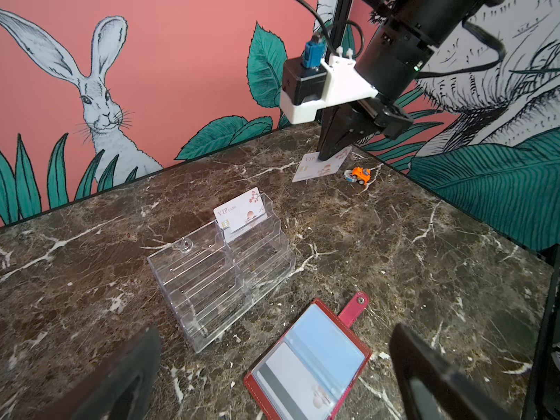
What is the depth value of the spot at (x=230, y=283)? In cm, please. 39.5
How far apart, point to point, are the spot at (x=230, y=283) and the spot at (x=351, y=135)? In cm, please. 28.4
From this vantage point, how far off is the spot at (x=351, y=135)? In cm, please. 29.2
If I'm looking through this camera, how far away is the spot at (x=407, y=235)? In cm, please. 52.7
How much distance separates the camera from the spot at (x=212, y=100)? In cm, please. 58.5
Measure how far the spot at (x=407, y=235) and the spot at (x=212, y=100) are from each other. In cm, please. 55.1
What's the distance from my viewpoint to the spot at (x=419, y=223)? In cm, please. 55.9
How far away does the spot at (x=476, y=232) sit from the point where this was shot? In cm, please. 56.2
